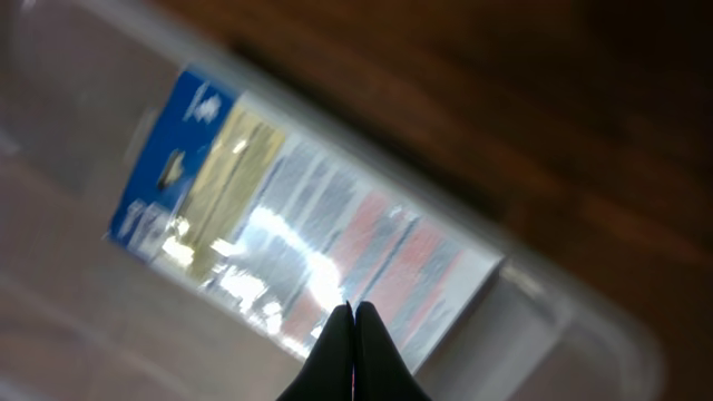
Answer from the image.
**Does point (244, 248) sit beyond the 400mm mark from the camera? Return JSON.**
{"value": false}

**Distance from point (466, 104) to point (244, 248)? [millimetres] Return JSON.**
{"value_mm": 135}

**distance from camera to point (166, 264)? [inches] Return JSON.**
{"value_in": 7.6}

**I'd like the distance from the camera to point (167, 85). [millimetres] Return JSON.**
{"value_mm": 194}

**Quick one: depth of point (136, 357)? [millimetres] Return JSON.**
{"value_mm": 229}

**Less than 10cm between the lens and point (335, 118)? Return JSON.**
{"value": false}

